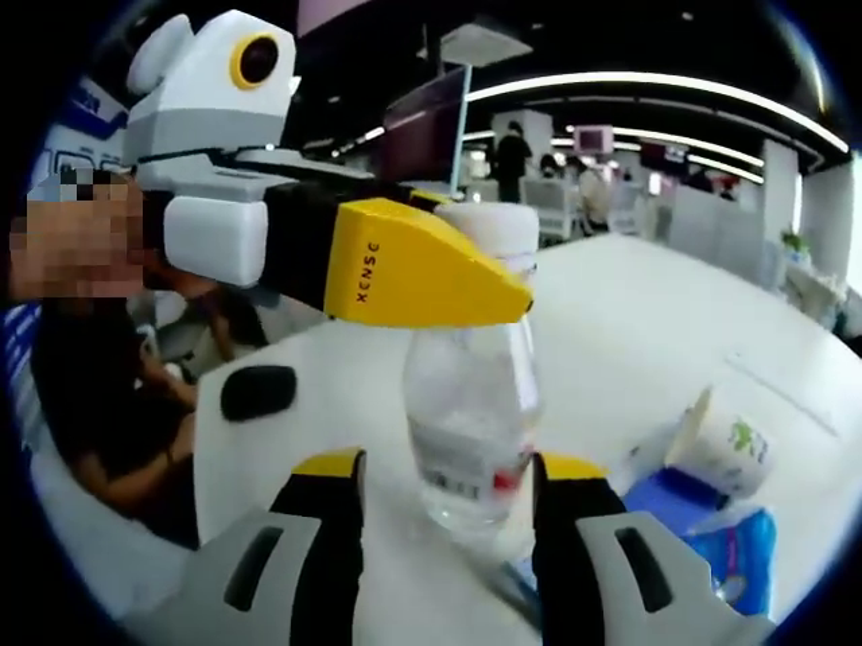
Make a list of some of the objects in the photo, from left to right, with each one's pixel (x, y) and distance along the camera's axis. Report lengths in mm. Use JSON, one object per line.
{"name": "black computer mouse", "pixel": [251, 392], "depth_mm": 240}
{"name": "computer monitor", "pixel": [422, 140], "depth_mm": 452}
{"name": "white chair", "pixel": [551, 198], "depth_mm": 2117}
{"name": "computer monitor", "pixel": [594, 140], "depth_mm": 2318}
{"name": "white chair", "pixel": [620, 222], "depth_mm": 2239}

